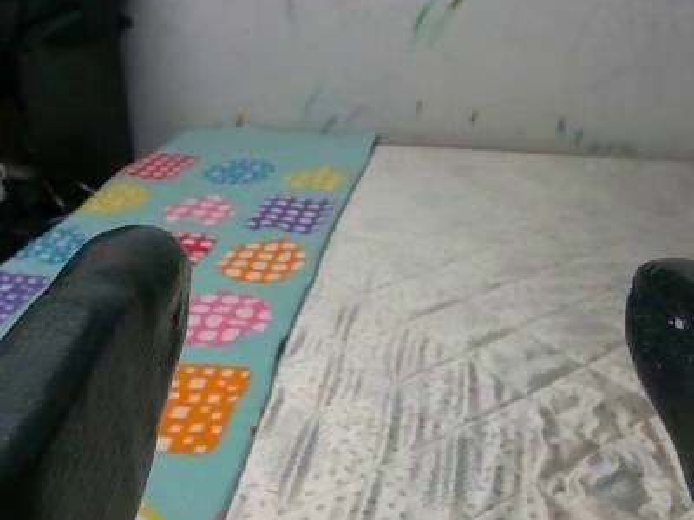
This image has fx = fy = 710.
Find the distance between point <294, 231> and the camera. Round it. Reply in plain English.
Measured from the camera, point <294, 231> is 1.07 m away.

Judging from the image, how far is point <294, 231> from point <85, 368>? Round it. Reply in plain English.
From point <294, 231> to point <85, 368> it is 1.00 m.

What's the difference between how far point <191, 456> is and how far point <85, 368> is from the camera? Round it. Reply in plain English.
How much farther point <191, 456> is than point <85, 368> from the camera: 0.57 m.

Is point <188, 441> more than 0.98 m from where the picture was taken?
No.

Out of point <417, 366> and point <564, 293>, which one is the farther away? Reply in plain English.
Between point <564, 293> and point <417, 366>, the one that lies farther from the camera is point <564, 293>.

Distance from point <191, 456> to point <188, 441>? Round it. Reply in plain English.
Taking depth into account, point <188, 441> and point <191, 456> are 0.02 m apart.

